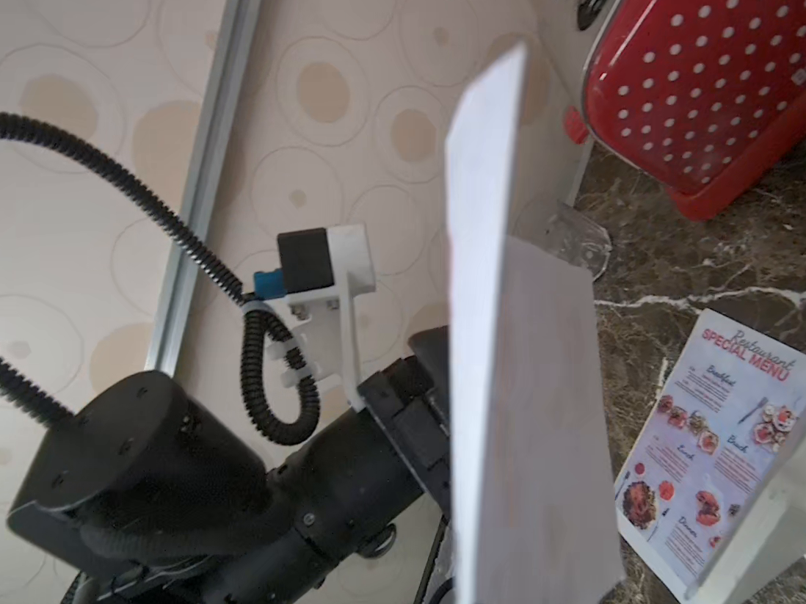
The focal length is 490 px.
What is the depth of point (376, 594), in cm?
76.8
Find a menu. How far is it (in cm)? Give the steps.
Position in the image: (738, 387)
Edge pixels: (646, 560), (766, 336)
Size in the image = √((766 - 646)² + (560 - 336)²) = 254 px
Real size ≈ 20.7 cm
Depth = focal length × real size / size in the image = 490 × 20.7 / 254 = 39.9 cm
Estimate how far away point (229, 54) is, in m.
0.49
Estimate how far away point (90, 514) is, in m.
0.17
